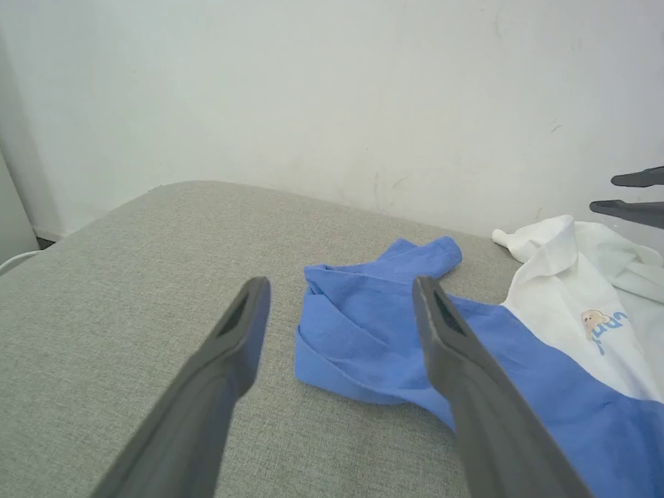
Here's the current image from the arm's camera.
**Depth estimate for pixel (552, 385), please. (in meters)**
0.227

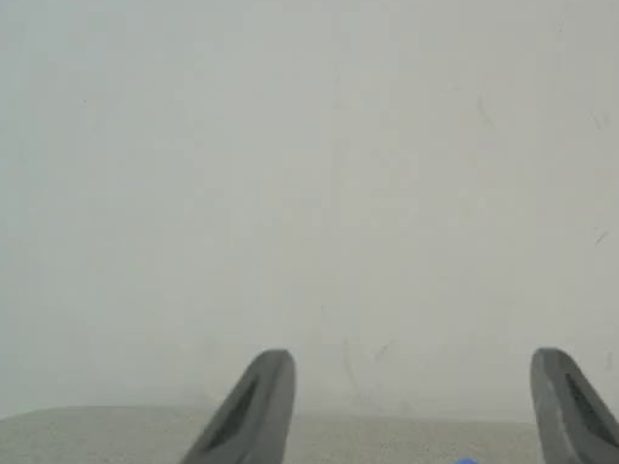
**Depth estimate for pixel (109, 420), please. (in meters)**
0.481

